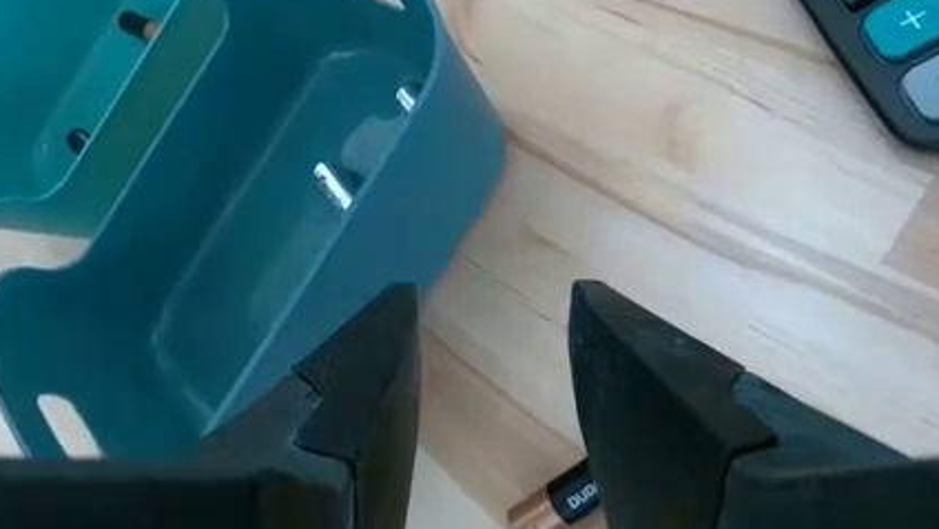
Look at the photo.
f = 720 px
Left/right offset of the battery located at column 572, row 499 with respect to the end effector (millimetres)?
Answer: right by 35mm
Forward distance along the gripper's pointing direction, fingertips to the battery located at column 572, row 499 (millimetres)?
Answer: approximately 72mm
you need to point at the battery located at column 572, row 499 - up or down in your camera picture?
Answer: down
